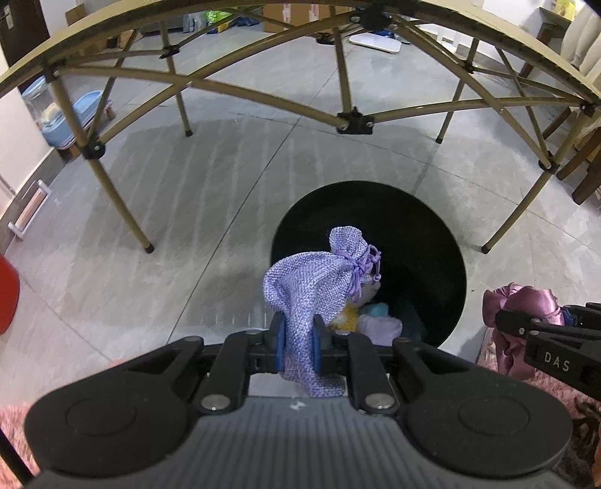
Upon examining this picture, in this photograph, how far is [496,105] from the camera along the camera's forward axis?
0.911 feet

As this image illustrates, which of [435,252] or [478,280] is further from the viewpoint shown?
[478,280]

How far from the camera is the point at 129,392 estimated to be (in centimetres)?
5.5

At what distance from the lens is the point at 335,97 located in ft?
3.11

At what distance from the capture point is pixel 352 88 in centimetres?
99.8

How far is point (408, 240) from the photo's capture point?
38.1 cm

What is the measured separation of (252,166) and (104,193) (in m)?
0.47

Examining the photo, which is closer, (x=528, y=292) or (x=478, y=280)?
(x=528, y=292)

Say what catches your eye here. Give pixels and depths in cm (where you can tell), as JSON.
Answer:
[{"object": "purple woven drawstring pouch", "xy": [316, 278], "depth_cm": 15.9}, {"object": "red bucket", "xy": [6, 293]}, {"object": "round black bin", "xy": [424, 240], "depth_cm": 35.1}]

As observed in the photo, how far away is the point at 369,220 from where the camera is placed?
39.5 centimetres

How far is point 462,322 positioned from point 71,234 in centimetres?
105.5

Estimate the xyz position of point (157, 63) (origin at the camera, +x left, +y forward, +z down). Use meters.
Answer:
(0.821, 1.201, -1.087)

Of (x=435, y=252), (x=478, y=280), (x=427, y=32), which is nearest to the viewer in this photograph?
(x=435, y=252)

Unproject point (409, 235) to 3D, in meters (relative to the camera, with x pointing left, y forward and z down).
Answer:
(-0.154, 0.373, -0.022)

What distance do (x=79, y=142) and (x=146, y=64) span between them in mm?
1431

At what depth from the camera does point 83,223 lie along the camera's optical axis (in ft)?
2.08

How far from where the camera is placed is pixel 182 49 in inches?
51.39

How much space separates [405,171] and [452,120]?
469mm
